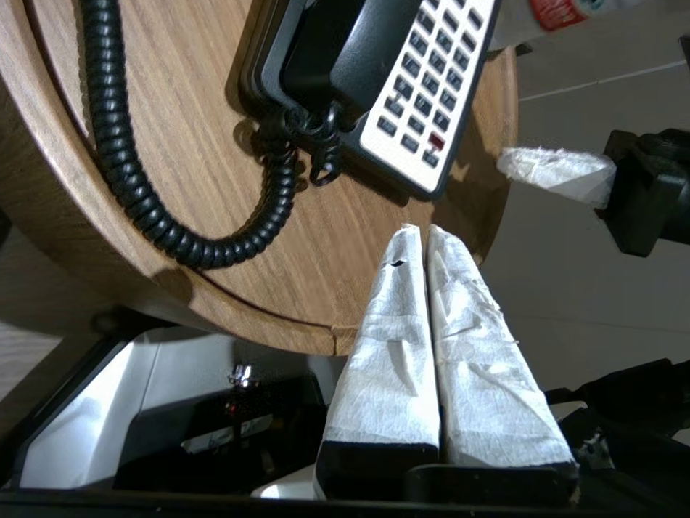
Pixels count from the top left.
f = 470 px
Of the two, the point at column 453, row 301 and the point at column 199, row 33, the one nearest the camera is the point at column 453, row 301.
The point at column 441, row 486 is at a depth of 6 cm.
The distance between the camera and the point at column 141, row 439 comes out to 62 cm.
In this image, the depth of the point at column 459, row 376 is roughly 8 cm.
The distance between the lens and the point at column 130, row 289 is 26 cm.
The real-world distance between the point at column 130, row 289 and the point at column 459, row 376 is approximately 22 cm.
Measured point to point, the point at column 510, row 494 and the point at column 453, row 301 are 5 cm apart.
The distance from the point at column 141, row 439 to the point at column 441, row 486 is 65 cm.
